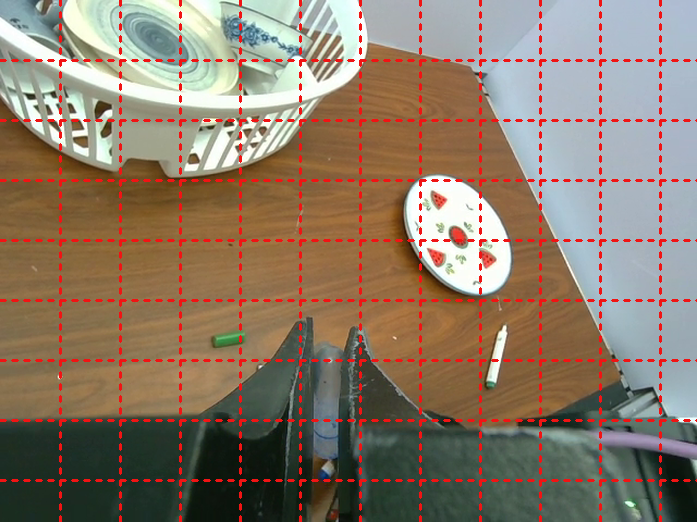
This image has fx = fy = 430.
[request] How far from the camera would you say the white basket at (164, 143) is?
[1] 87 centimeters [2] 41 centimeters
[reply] 2
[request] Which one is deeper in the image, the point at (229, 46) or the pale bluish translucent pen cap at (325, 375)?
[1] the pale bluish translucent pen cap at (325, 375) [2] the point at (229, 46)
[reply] 2
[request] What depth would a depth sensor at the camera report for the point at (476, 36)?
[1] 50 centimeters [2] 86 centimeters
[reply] 2
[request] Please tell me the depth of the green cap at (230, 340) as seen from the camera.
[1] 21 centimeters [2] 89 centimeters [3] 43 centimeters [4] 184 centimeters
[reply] 3
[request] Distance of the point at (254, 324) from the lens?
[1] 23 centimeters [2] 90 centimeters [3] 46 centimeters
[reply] 3
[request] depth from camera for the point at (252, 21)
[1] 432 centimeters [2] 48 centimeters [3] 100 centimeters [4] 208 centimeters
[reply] 2
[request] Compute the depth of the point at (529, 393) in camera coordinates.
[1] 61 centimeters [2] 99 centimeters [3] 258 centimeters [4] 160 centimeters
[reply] 1
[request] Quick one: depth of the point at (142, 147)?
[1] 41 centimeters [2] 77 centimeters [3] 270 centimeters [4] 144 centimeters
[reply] 1
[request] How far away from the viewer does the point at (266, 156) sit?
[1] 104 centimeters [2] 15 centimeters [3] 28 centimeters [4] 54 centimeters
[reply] 4
